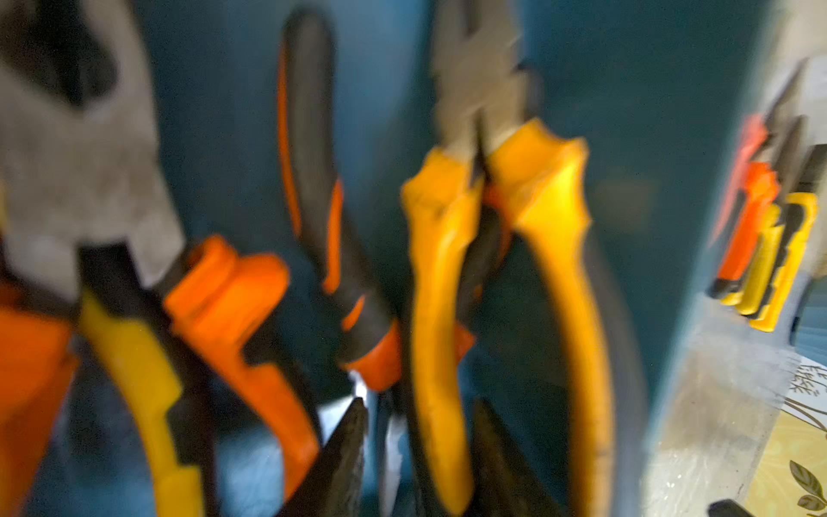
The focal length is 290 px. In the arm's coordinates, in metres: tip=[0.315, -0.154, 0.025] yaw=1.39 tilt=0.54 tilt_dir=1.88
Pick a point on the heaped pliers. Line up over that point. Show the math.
Heaped pliers: pixel (498, 128)
Going straight down, the gripper lands at: (416, 412)
Offset right in the picture ≈ 0.014 m
Offset up in the picture ≈ 0.082 m
Picture right, in the arm's axes = (cos(yaw), sin(yaw)) = (cos(1.39), sin(1.39)) = (0.180, 0.984)
Picture up, in the arm's axes = (-sin(yaw), cos(yaw)) = (-0.984, 0.180)
Move = offset right × picture right + offset up × picture up = 0.014 × (0.180, 0.984) + 0.082 × (-0.984, 0.180) = (-0.078, 0.029) m
New position = tip + move = (0.315, -0.154) + (-0.078, 0.029) = (0.237, -0.125) m
Distance to move = √((-0.078)² + 0.029²) = 0.083 m
Lined up before the move (within 0.02 m)? 0.083 ≥ 0.02, so no
